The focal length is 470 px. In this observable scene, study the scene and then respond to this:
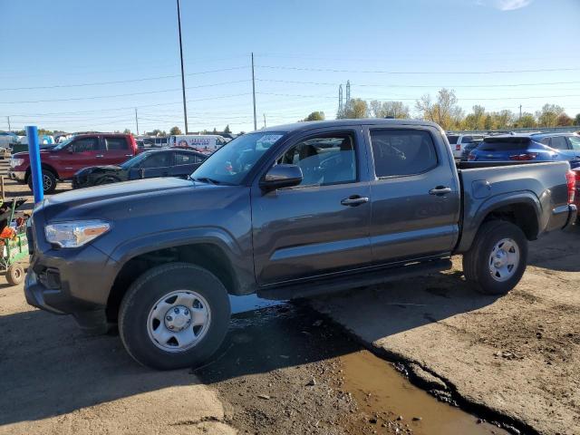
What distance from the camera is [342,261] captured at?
4250 mm

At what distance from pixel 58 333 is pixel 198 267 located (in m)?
1.76

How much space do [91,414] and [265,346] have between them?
148 cm

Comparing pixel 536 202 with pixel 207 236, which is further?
pixel 536 202

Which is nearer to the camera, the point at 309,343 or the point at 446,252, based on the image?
the point at 309,343

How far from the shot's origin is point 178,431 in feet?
9.43

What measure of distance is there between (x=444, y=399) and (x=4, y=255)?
5.42 metres

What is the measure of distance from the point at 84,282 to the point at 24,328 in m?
1.71

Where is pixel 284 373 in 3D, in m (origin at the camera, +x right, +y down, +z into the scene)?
(-0.05, 1.20, 3.59)

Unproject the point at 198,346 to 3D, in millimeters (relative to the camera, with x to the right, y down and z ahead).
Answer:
(-713, 1010, 3660)

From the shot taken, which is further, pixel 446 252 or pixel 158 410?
pixel 446 252

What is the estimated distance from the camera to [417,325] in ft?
14.6

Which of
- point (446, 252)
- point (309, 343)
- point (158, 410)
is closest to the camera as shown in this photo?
point (158, 410)

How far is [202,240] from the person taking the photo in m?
3.59

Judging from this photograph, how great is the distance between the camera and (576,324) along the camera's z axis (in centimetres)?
440

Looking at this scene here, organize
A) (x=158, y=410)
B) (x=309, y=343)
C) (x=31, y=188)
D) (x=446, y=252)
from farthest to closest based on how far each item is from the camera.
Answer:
(x=31, y=188)
(x=446, y=252)
(x=309, y=343)
(x=158, y=410)

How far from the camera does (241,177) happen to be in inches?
158

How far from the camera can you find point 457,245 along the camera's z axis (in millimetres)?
4945

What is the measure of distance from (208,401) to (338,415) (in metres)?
0.89

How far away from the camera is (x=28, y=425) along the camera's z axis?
2.94 metres

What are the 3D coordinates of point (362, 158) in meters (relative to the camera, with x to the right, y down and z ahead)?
(0.68, -0.56, 4.43)

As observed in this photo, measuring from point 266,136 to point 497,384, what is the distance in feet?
9.30

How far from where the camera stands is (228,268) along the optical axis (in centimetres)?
381
